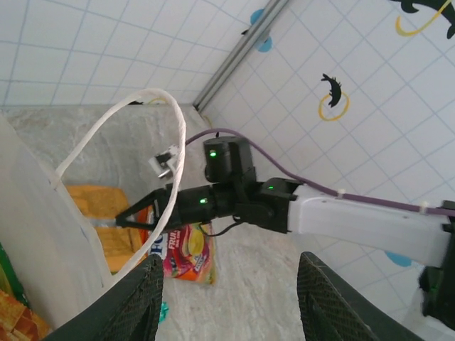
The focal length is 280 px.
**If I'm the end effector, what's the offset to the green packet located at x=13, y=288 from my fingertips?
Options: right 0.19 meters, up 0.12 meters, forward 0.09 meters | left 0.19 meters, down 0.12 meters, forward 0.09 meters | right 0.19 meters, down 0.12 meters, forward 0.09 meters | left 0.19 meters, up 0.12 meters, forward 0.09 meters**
left 0.19 meters, down 0.12 meters, forward 0.09 meters

